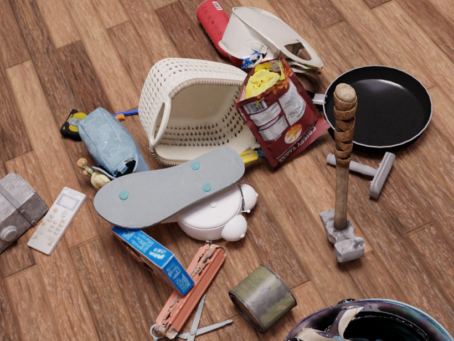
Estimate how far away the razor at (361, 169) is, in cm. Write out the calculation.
Edges: (326, 159), (395, 159)
Real span across the view ≈ 13.0 cm
Apparent span = 395 - 326 = 69 px
Focal length ≈ 510 px
Depth = focal length * real span / apparent span = 510 * 13.0 / 69 = 96.1 cm
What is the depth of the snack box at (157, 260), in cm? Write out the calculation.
Edges: (115, 226), (193, 286)
Real span across the view ≈ 16.6 cm
Apparent span = sqrt((193 - 115)^2 + (286 - 226)^2) = 98 px
Depth = focal length * real span / apparent span = 510 * 16.6 / 98 = 86.4 cm
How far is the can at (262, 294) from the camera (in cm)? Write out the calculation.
Edges: (245, 277), (281, 318)
Real span across the view ≈ 9.0 cm
Apparent span = sqrt((281 - 245)^2 + (318 - 277)^2) = 55 px
Depth = focal length * real span / apparent span = 510 * 9.0 / 55 = 83.5 cm
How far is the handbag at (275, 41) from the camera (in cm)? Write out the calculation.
Edges: (225, 27), (323, 66)
Real span across the view ≈ 20.7 cm
Apparent span = sqrt((323 - 225)^2 + (66 - 27)^2) = 105 px
Depth = focal length * real span / apparent span = 510 * 20.7 / 105 = 100.5 cm
